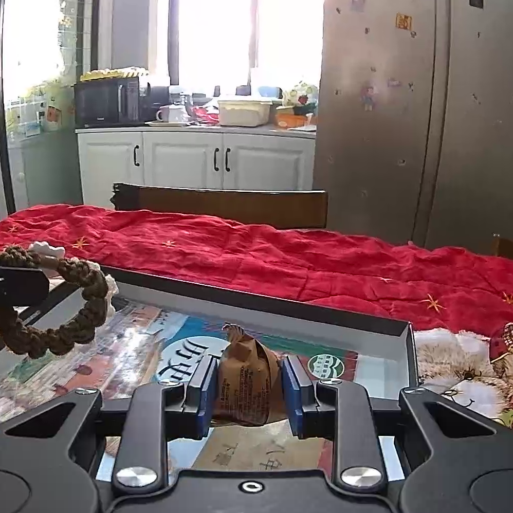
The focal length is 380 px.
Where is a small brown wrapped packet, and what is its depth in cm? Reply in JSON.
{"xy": [245, 386], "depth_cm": 13.1}
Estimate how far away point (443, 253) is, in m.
0.499
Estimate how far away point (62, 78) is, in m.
1.833
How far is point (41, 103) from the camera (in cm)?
174.7
